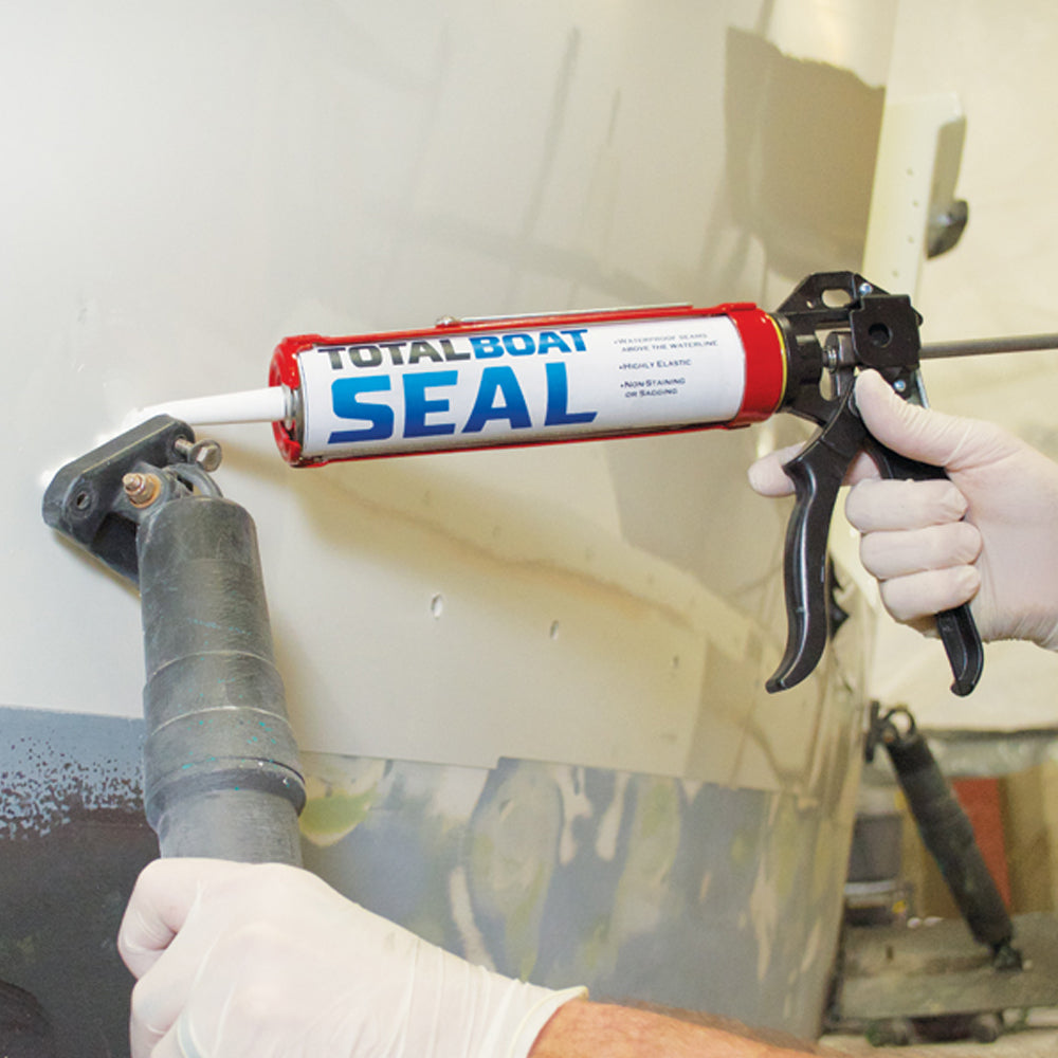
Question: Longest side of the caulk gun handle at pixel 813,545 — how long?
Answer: 5.8 inches

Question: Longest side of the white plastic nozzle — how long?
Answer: 2.5 inches

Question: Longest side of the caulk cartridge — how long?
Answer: 10.4 inches

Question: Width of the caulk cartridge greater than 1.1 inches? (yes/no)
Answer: yes

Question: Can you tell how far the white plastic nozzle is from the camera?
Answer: 25.7 inches

